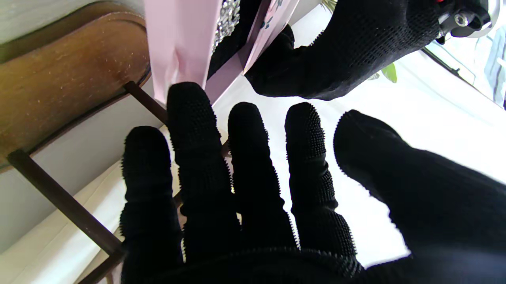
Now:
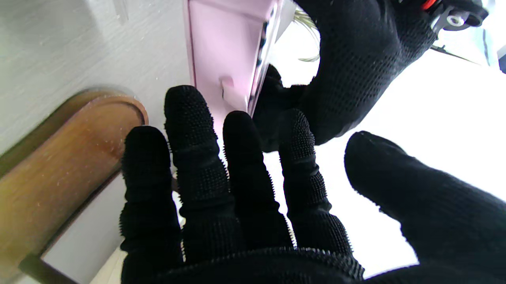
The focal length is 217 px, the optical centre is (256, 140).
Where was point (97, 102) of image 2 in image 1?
[117, 16]
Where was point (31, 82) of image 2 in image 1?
out of view
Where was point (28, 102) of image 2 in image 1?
out of view
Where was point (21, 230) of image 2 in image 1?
[18, 121]
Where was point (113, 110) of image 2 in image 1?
[129, 31]
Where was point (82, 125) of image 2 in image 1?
[97, 34]
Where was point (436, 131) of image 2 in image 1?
[423, 146]
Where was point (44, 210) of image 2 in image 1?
[43, 108]
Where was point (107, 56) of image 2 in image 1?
out of view
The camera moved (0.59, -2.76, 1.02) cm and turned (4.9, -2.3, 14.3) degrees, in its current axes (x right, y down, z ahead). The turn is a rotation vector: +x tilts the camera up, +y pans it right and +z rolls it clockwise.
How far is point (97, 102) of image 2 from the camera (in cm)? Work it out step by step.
In image 1: (117, 16)
Lens distortion: small
With the camera's turn undone = (117, 16) rotated by (-4.9, 2.3, -14.3) degrees = (111, 76)
Shift in y = 76 − 102 = -26 px
Pixels from centre = 76 − 140 = -64 px
Depth = (focal length × move down − pixels from centre × move ahead) ÷ shift = (217 × (-2.76) − (-64) × 1.02) ÷ (-26) = (-598.92 − (-65.28)) ÷ (-26) = -533.64 ÷ (-26) = 20.5 cm
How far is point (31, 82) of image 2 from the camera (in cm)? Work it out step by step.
In image 1: out of view, so can't triangulate
Estimated depth ≈ 15.5 cm
